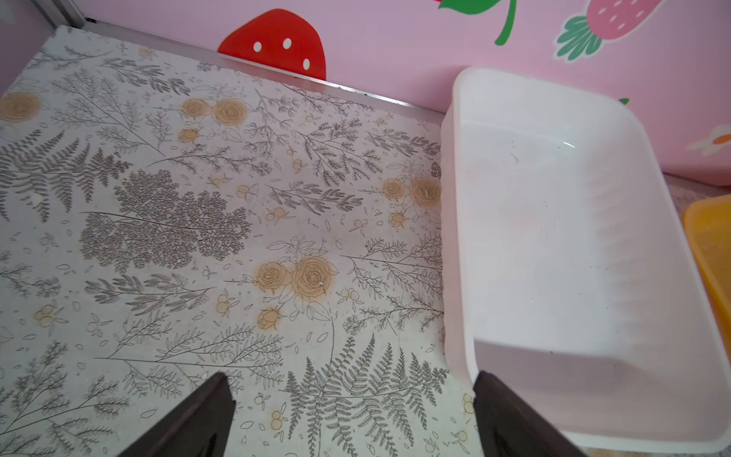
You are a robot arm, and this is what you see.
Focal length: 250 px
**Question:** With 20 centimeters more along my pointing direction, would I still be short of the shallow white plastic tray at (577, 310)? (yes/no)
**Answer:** no

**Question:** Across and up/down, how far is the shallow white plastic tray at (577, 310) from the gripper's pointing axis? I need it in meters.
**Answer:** right 0.252, then down 0.112

